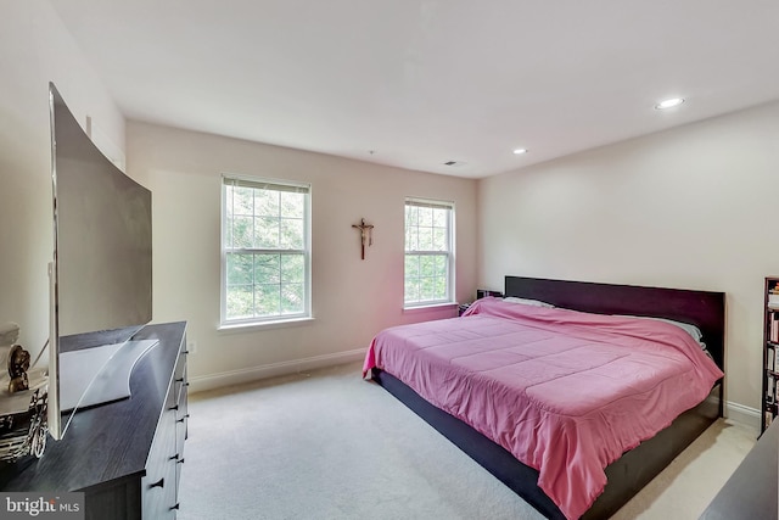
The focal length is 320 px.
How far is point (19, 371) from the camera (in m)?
0.934
